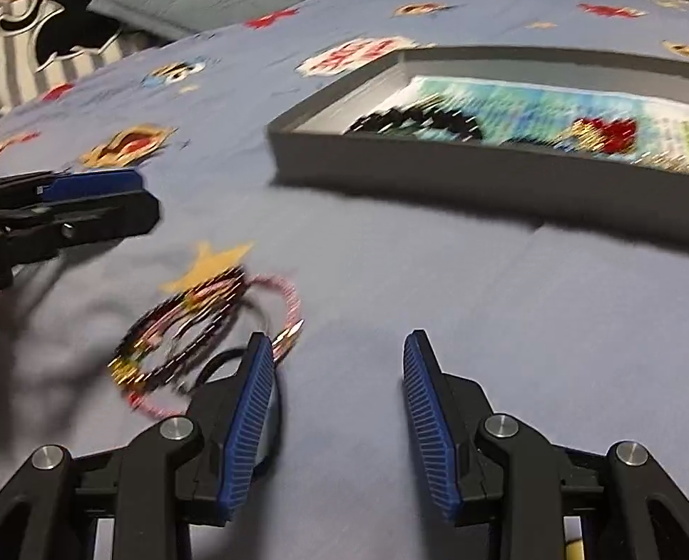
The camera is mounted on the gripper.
(1) Let me know whether pixel x=399, y=324 is farther from the camera than 11 centimeters.
Solution: Yes
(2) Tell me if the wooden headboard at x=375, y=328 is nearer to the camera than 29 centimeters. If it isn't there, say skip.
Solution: skip
(3) Where in the image do you see the grey tray, and how far from the camera (in cm)? If it isn't there, say skip.
Solution: x=540, y=188, 17.2 centimeters
